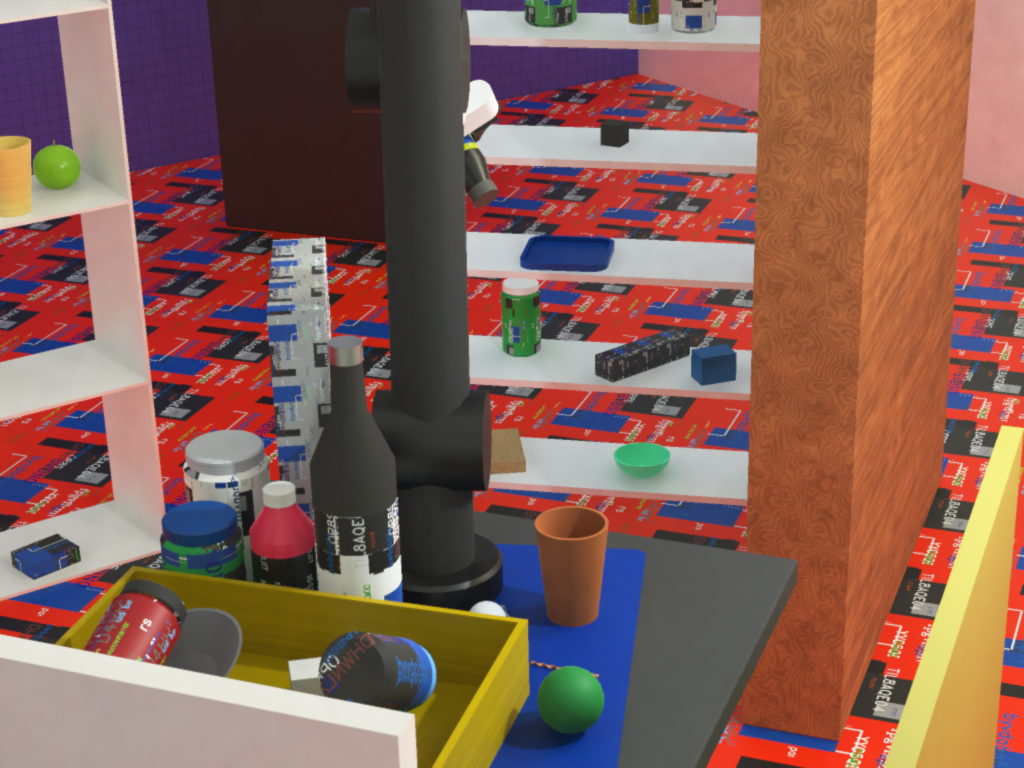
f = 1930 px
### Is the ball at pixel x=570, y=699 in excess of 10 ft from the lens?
No

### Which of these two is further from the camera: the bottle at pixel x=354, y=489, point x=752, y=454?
point x=752, y=454

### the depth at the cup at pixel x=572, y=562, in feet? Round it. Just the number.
6

